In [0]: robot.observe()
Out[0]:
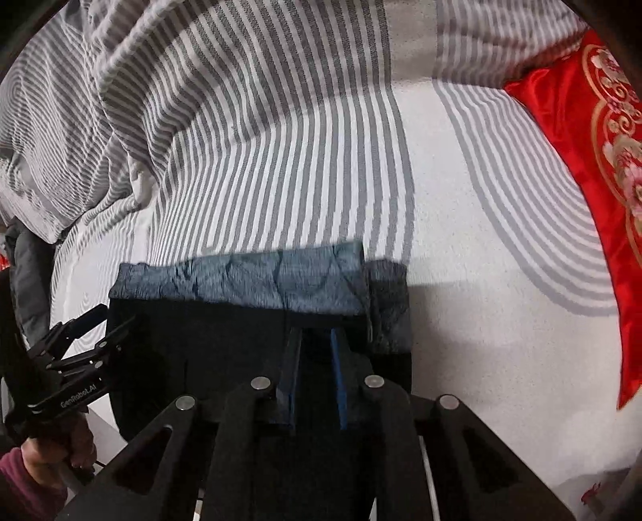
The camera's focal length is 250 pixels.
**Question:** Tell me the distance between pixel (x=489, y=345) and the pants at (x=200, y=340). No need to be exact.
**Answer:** 20 cm.

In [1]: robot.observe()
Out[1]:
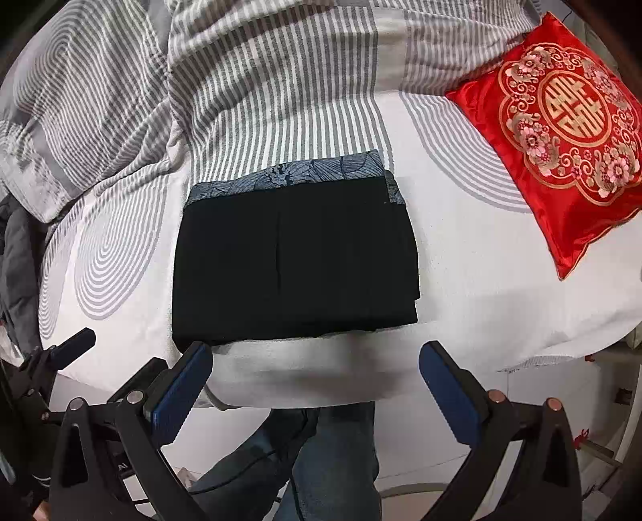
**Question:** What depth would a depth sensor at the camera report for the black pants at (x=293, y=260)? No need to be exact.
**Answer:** 25 cm.

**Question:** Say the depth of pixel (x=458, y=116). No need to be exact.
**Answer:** 35 cm.

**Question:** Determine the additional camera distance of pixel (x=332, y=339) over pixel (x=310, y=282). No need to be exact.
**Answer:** 5 cm.

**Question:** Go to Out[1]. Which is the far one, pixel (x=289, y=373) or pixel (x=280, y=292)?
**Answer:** Pixel (x=289, y=373).

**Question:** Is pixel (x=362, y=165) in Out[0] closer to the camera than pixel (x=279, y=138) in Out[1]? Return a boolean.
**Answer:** True

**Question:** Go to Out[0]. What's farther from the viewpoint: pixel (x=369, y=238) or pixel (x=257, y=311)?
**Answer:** Pixel (x=369, y=238).

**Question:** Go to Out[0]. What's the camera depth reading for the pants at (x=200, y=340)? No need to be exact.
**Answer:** 15 cm.

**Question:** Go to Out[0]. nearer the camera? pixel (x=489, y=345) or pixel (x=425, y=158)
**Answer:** Pixel (x=489, y=345).

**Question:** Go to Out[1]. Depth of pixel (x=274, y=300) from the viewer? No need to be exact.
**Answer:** 24 cm.

